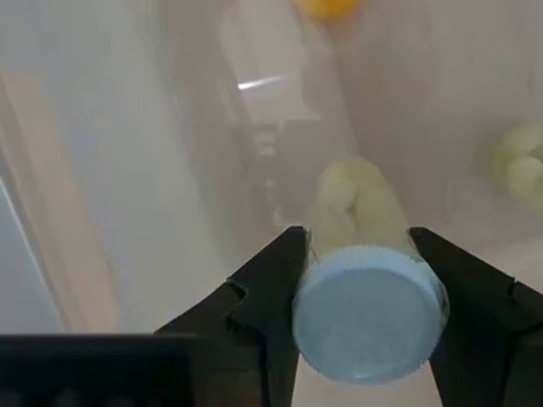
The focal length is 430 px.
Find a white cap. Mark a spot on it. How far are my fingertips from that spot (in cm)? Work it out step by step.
Where the fingertips would meet: at (364, 243), depth ~ 10.9 cm
White cap: at (370, 300), depth ~ 7.1 cm
Forward = object depth - fingertip depth = 7.1 - 10.9 = -3.8 cm
Right of the fingertips ~ -0.3 cm
Down from the fingertips ~ 0.3 cm
Total distance = sqrt(forward**2 + right**2 + down**2) = sqrt((-3.8)**2 + (-0.3)**2 + 0.3**2) = 3.8 cm
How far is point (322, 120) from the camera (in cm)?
13.6
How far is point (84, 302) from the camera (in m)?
0.151
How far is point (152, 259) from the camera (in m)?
0.147
